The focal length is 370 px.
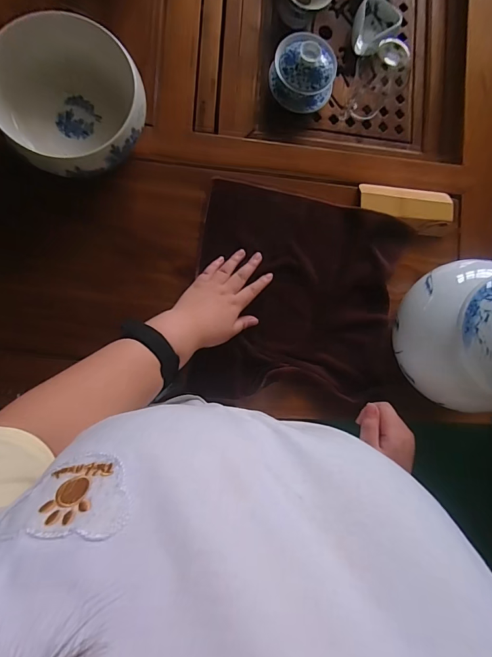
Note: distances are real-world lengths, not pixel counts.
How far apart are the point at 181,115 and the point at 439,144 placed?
0.438m

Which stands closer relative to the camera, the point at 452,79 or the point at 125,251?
the point at 125,251

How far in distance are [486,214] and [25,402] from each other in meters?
0.693

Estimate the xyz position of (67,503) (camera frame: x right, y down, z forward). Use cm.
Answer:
(-7.9, 7.7, 16.2)

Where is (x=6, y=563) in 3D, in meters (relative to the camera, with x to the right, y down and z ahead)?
(-0.092, 0.090, 0.140)

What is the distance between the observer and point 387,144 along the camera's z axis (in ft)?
2.066

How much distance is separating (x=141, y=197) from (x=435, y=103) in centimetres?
53.6

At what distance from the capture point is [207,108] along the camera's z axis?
1.819 feet

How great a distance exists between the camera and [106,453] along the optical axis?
0.184 metres

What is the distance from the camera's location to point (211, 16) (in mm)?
558

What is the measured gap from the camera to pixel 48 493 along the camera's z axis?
0.167 metres

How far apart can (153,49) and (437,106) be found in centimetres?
48.0

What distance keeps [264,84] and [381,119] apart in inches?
8.15

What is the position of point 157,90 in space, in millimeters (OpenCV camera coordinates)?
(-131, -353, 545)

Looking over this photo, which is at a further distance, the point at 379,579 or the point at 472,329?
the point at 472,329

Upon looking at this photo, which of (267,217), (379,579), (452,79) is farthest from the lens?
(452,79)

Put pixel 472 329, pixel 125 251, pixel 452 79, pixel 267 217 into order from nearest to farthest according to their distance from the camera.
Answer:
pixel 472 329 → pixel 125 251 → pixel 267 217 → pixel 452 79

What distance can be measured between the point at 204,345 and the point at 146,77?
40.8cm

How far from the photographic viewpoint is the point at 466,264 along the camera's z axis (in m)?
0.481

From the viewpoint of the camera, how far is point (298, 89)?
1.814 ft

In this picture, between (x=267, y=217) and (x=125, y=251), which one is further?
(x=267, y=217)

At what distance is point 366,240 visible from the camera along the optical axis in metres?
0.562

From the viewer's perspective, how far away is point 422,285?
0.481 metres
